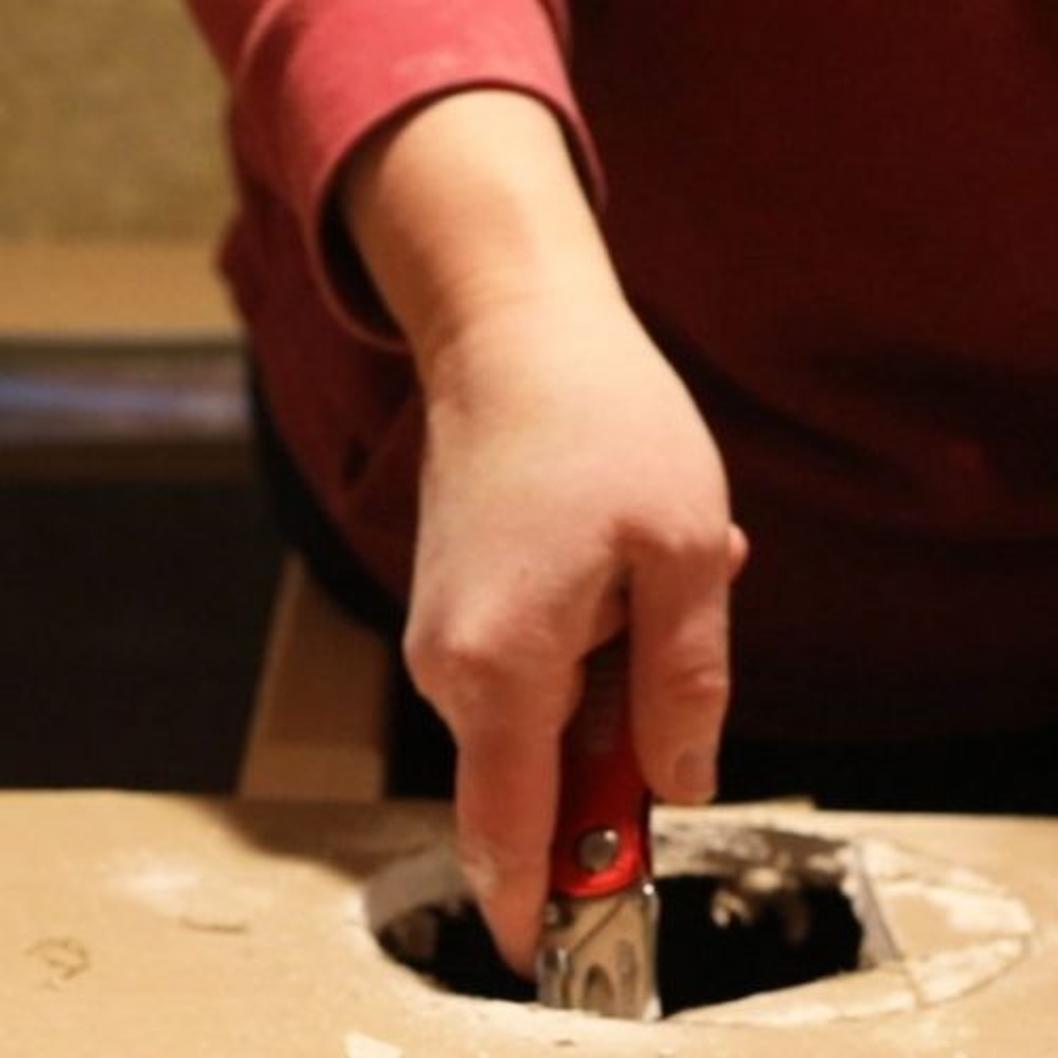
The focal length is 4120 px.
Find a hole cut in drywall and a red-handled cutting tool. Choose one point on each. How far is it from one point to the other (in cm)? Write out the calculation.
Hole cut in drywall: at (750, 926), depth ≈ 111.4 cm
Red-handled cutting tool: at (602, 860), depth ≈ 100.2 cm
Gap across the image ≈ 3.7 cm
Depth gap = 111.4 - 100.2 = 11.2 cm
Total distance = √(gap across the image² + depth gap²) = √(3.7² + 11.2²) = 11.8 cm
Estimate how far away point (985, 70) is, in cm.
109.1
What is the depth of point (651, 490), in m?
0.95
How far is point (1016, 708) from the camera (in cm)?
125.6
